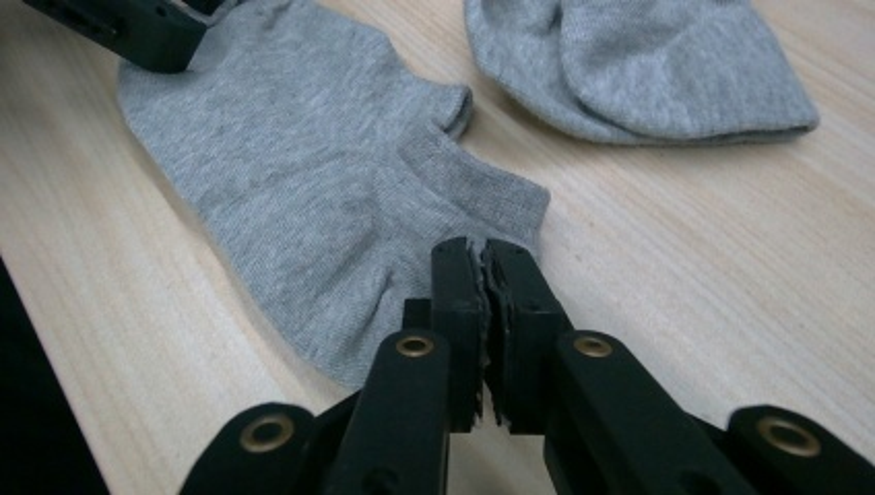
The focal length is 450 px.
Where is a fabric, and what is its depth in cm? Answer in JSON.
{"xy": [632, 71], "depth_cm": 12.8}
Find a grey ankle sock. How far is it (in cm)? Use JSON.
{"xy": [296, 135], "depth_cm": 12.2}
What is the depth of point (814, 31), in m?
0.142
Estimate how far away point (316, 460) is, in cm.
5.7
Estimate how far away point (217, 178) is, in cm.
11.4
